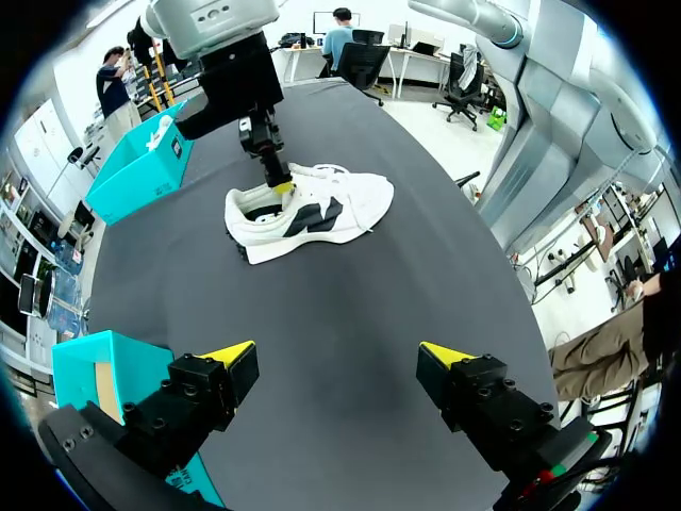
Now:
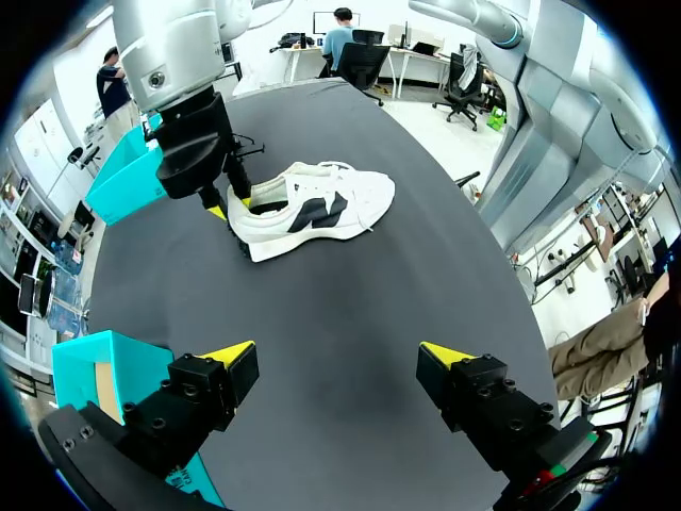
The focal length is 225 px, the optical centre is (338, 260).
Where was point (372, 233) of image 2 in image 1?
[372, 234]
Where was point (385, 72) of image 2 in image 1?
[385, 72]
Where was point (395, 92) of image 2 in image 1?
[395, 92]
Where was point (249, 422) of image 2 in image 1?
[249, 421]
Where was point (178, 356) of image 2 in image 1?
[178, 356]
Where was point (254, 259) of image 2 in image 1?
[251, 261]
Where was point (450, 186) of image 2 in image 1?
[450, 187]
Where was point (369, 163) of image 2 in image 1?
[369, 164]
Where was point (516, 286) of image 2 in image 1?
[516, 287]
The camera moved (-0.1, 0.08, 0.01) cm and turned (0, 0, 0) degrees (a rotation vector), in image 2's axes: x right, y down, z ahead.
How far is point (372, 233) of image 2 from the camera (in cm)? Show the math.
In image 1: (372, 234)
Lens distortion: small
Corrected for the turn = (372, 234) rotated by (0, 0, 0) degrees = (372, 234)
Parallax in y = 234 - 233 = 1 px, too small to triangulate
Depth by eye: about 38.9 cm
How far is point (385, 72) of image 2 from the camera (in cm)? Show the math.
In image 1: (385, 72)
Lens distortion: too large to triangulate
Depth by eye: about 254.2 cm
